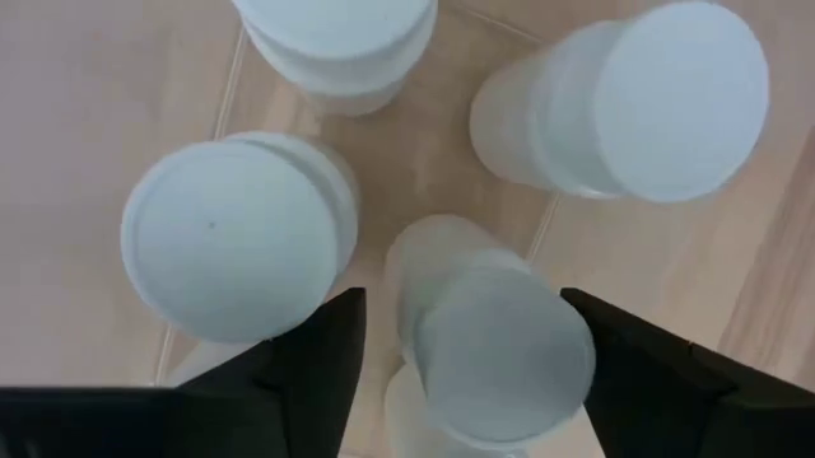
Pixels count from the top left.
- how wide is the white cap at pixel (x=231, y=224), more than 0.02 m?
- Yep
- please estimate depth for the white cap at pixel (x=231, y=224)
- About 0.066 m
